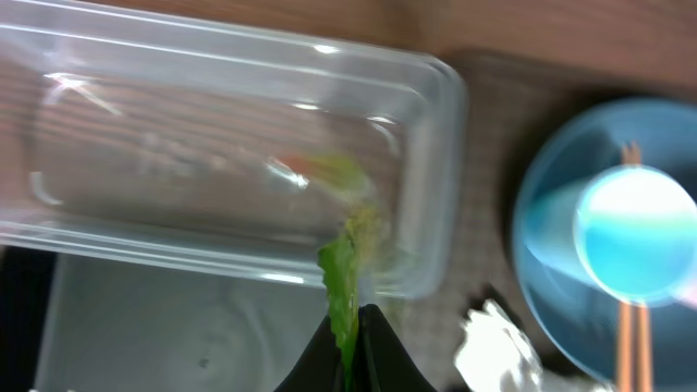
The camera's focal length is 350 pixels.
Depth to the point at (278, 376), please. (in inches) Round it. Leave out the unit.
11
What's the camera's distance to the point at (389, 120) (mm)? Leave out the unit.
287
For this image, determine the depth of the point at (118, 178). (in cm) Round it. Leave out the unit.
28
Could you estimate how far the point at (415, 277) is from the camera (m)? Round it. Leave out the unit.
0.19
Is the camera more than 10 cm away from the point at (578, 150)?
Yes
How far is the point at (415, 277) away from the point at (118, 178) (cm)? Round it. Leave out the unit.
25
